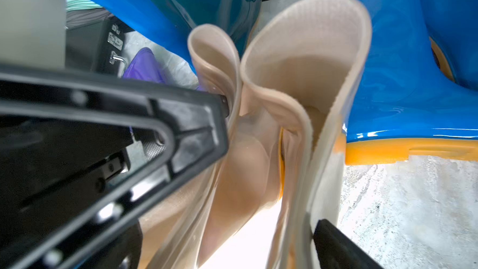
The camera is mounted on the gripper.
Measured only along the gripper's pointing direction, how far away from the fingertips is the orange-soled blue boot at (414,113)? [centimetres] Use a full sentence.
Along the tool axis, the orange-soled blue boot at (414,113) sits beyond the tool tip by 14.6 cm.
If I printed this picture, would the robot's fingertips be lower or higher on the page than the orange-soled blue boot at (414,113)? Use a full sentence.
The robot's fingertips are lower in the picture.
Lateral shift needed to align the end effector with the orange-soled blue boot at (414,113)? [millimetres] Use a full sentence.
The side offset from the fingertips to the orange-soled blue boot at (414,113) works out to 234 mm to the right.
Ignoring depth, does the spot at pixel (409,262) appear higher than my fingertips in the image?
No.
